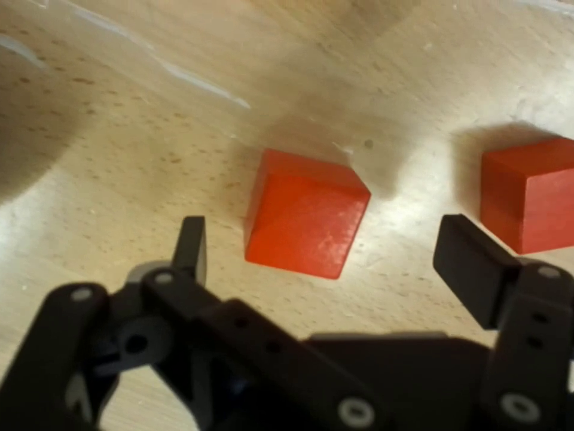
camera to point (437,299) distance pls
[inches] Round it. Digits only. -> 8
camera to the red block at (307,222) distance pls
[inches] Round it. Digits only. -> 6
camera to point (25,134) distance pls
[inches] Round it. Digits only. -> 6
